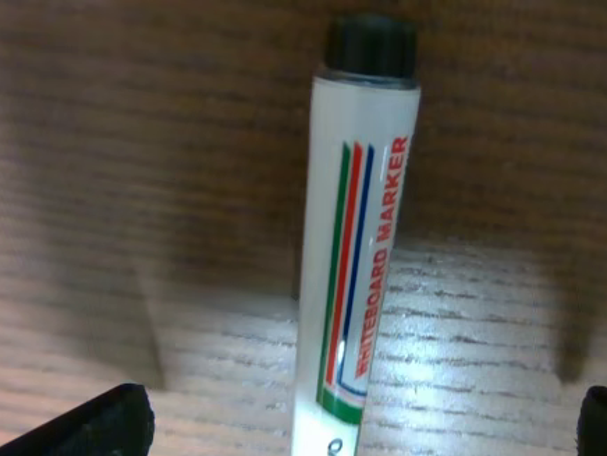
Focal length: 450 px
Q1. Please report the distance between the fingertips and the white marker at (364, 105). Roughly is fine. Reply in plain English.
A1. The separation between the fingertips and the white marker at (364, 105) measures 63 mm.

